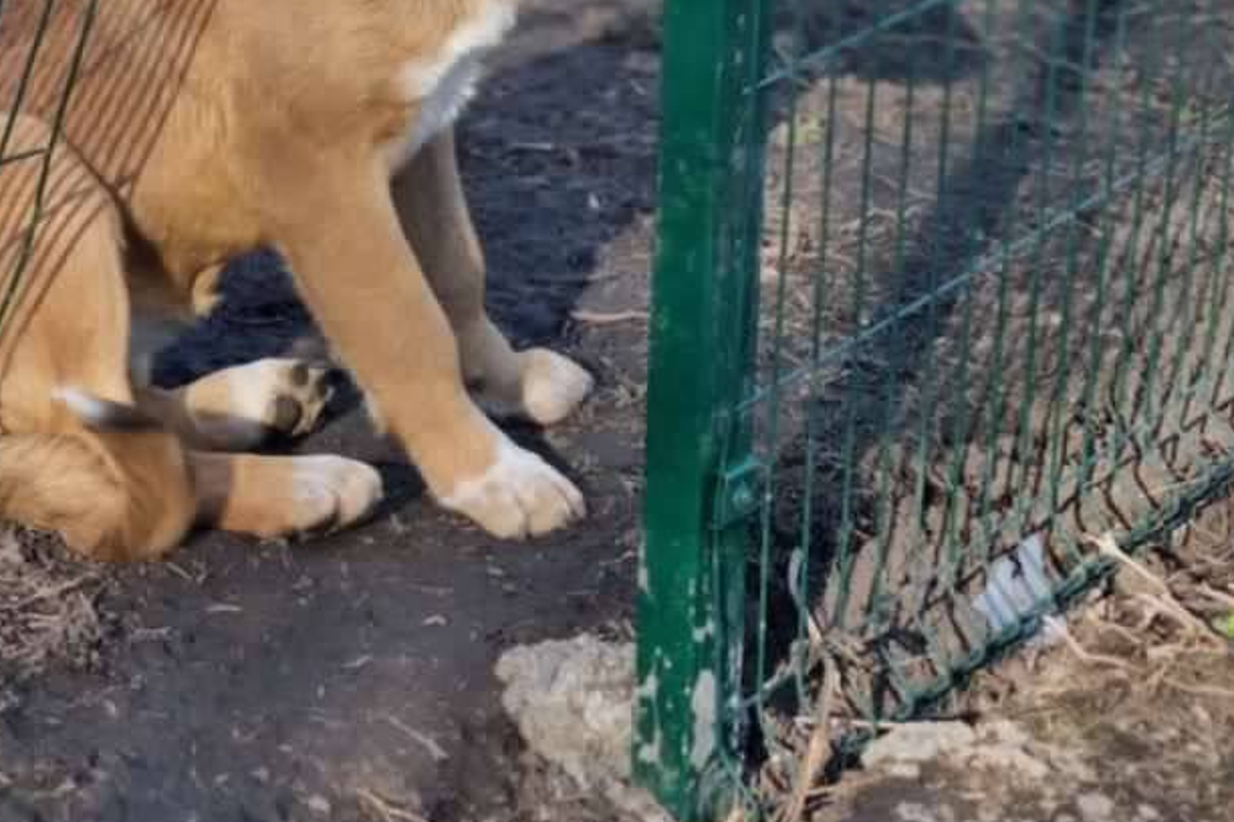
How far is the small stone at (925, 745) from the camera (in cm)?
375.4
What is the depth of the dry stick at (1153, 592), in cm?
408.2
